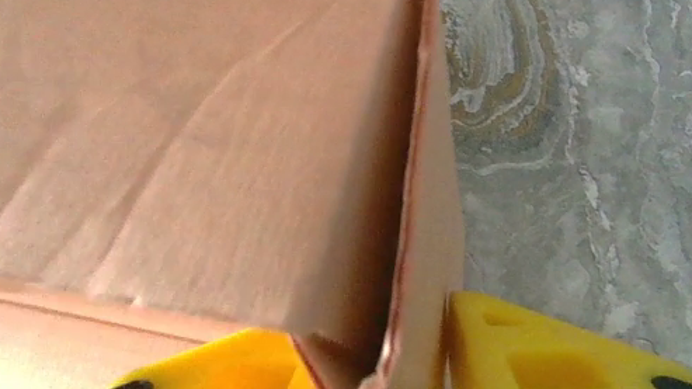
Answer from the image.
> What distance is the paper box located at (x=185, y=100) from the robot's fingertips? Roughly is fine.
Approx. 0.06 m.
